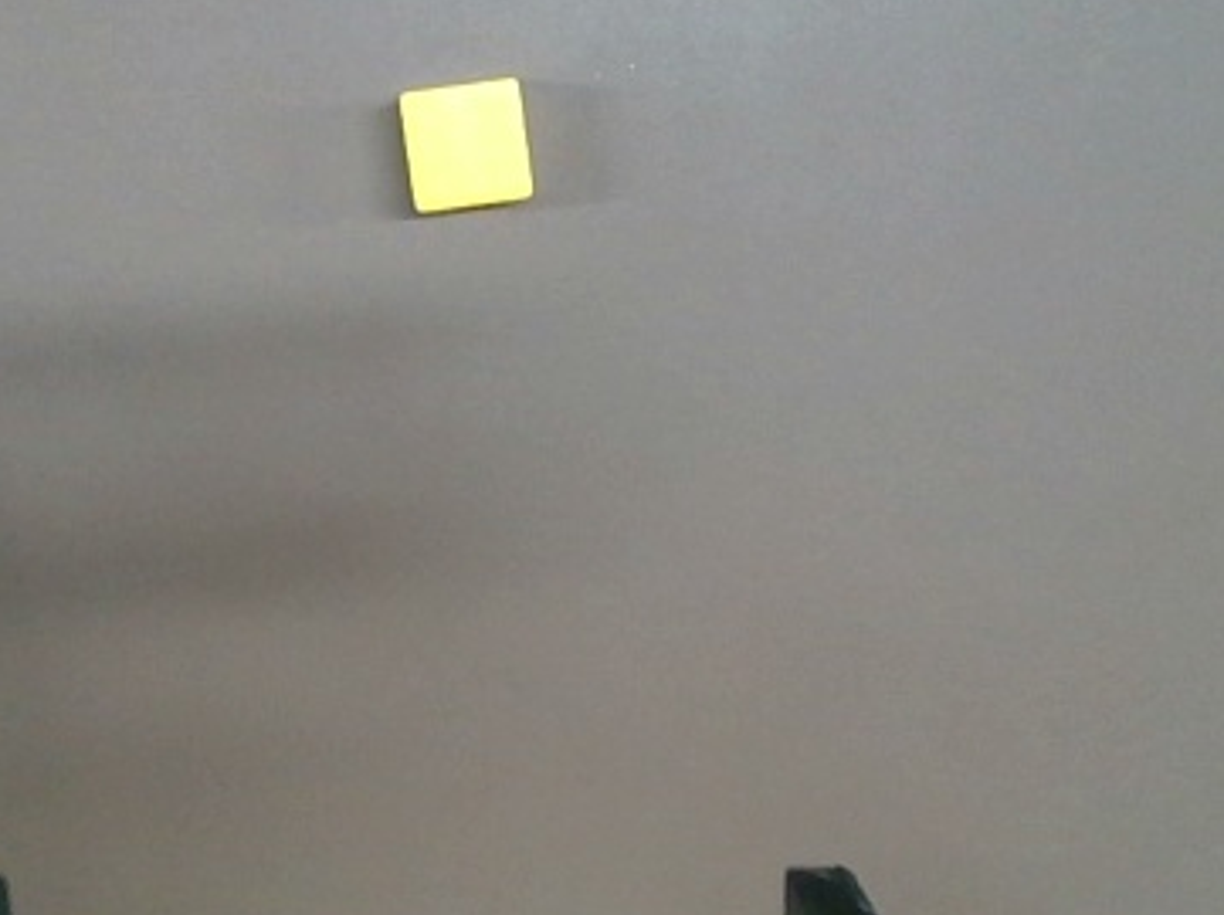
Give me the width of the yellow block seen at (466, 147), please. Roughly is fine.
5 centimetres or so.
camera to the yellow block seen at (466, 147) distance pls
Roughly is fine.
Around 54 centimetres.
